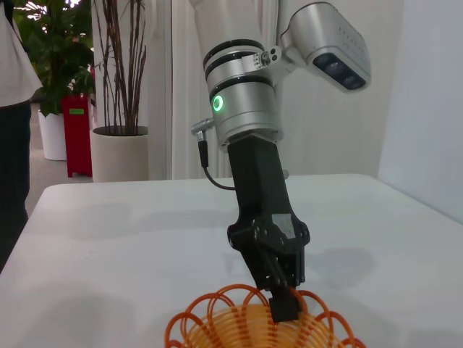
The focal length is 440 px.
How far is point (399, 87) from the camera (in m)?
0.787
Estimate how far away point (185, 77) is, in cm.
164.3
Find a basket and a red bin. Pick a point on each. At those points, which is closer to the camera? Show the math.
Basket: pixel (239, 326), depth: about 34.8 cm
Red bin: pixel (78, 134), depth: about 290.6 cm
Comparison: 34.8 < 290.6
Closer to the camera: basket
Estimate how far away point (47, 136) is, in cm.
311.9
